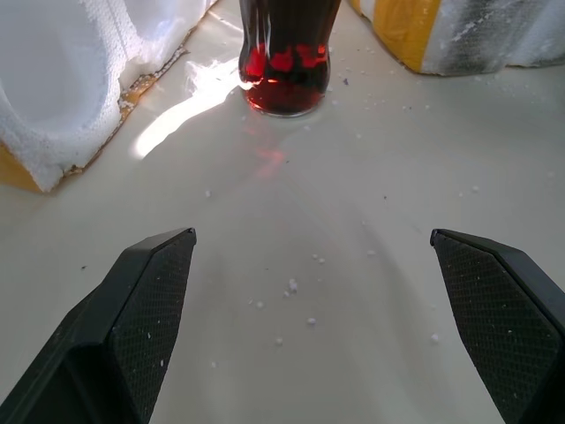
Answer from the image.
- distance camera to the spot at pixel (338, 288) (inches): 6
- the spot at pixel (400, 367) z-depth (inches): 5
- the spot at pixel (386, 215) observed depth (inches): 7
- the spot at pixel (479, 59) depth value (inches): 9
- the spot at pixel (305, 261) ↔ the spot at pixel (400, 367) distance (inches): 2
- Euclidean the spot at pixel (386, 215)–the spot at pixel (221, 91) (inches): 5
- less depth (the spot at pixel (221, 91) vs the spot at pixel (305, 261)): spot at pixel (305, 261)
- the spot at pixel (487, 30) depth (from camera) (inches): 9
